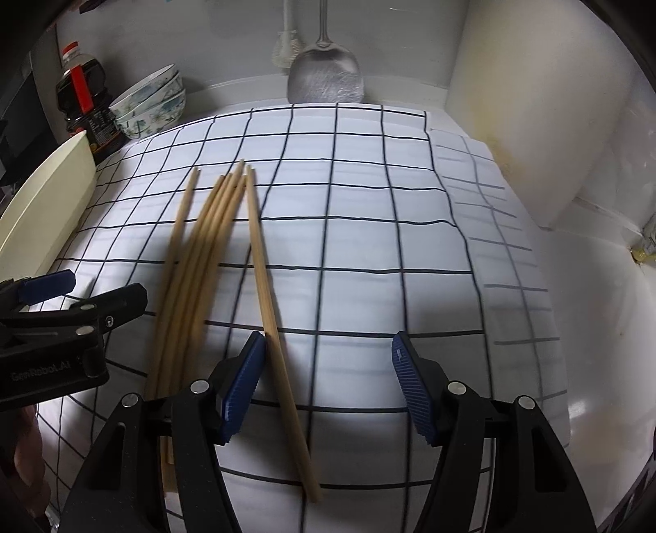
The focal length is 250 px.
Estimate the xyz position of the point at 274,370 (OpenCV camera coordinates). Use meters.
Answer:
(-0.027, 0.044, 0.114)

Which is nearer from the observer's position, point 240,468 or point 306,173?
point 240,468

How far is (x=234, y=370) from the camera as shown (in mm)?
85

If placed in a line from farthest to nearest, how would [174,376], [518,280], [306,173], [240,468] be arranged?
[306,173] → [518,280] → [174,376] → [240,468]

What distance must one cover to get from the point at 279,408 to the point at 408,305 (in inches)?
3.38

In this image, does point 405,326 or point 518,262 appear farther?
point 518,262

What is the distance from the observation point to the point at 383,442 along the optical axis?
9.7 cm

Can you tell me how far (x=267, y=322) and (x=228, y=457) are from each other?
74mm

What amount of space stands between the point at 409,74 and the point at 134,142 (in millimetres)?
431

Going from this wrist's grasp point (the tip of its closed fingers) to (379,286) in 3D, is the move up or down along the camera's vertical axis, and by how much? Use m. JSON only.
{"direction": "up", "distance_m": 0.032}

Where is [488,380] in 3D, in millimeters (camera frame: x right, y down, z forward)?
(85, 54, 108)

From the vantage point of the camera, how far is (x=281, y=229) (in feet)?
0.53

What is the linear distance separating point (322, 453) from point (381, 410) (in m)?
0.04

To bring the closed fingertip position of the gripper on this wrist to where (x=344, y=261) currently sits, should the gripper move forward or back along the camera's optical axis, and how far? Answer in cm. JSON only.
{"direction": "forward", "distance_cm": 2.0}

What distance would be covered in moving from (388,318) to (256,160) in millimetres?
181

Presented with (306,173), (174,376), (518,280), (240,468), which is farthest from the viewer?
(306,173)

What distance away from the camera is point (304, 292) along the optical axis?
0.457 feet

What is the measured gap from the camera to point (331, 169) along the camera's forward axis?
7.81 inches

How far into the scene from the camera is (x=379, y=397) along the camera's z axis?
0.11m

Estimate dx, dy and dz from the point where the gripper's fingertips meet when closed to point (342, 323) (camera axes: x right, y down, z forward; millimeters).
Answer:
(6, -14, 1)

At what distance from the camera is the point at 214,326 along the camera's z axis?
129mm

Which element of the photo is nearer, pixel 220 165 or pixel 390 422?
pixel 390 422

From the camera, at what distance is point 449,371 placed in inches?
4.42

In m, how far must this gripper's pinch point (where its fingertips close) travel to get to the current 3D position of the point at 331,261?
0.05

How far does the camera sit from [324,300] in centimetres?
13.7

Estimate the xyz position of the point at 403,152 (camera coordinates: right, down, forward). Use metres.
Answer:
(0.070, -0.121, 0.210)
